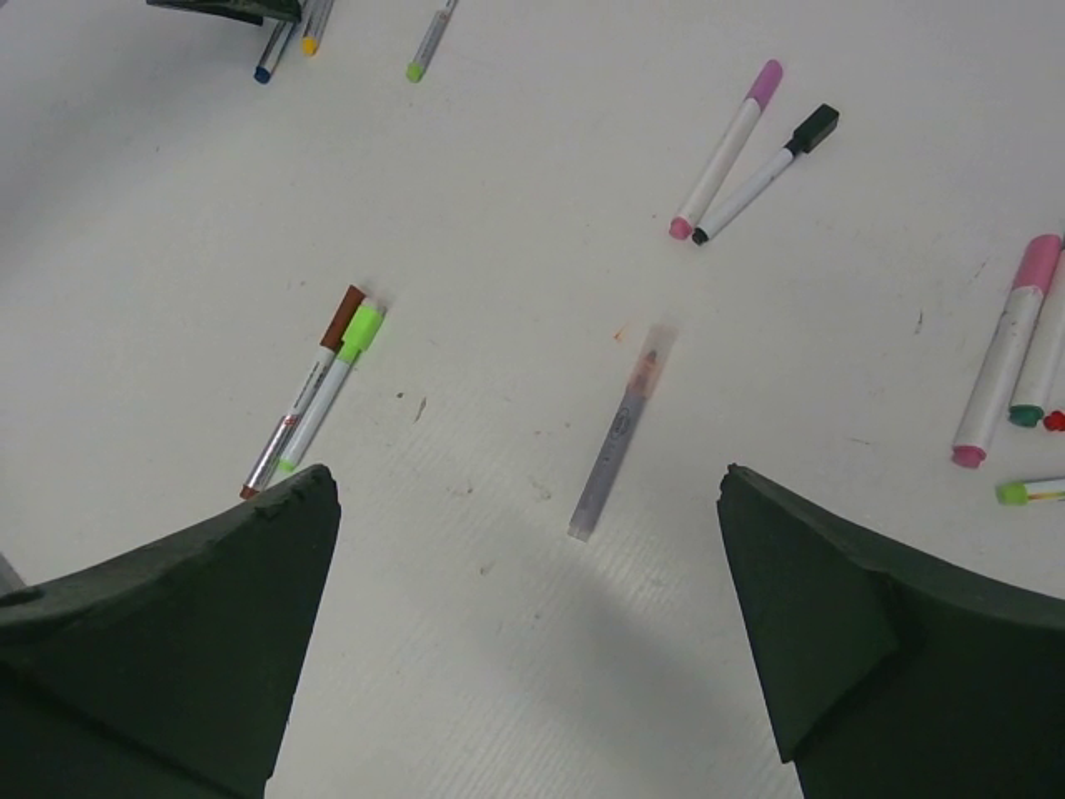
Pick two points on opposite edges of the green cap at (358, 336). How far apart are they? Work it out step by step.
True size ≈ 3.7 cm
Edge pixels: (344, 362), (374, 307)
Apparent size = sqrt((374 - 344)^2 + (362 - 307)^2) = 63 px
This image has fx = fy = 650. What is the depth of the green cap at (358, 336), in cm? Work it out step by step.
Distance = focal length * true size / apparent size = 650 * 3.7 / 63 = 38.2 cm
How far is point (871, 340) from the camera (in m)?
0.323
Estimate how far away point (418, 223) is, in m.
0.409
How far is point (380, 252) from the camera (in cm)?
41.0
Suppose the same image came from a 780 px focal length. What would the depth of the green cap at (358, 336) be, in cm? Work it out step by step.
Distance = focal length * true size / apparent size = 780 * 3.7 / 63 = 45.8 cm
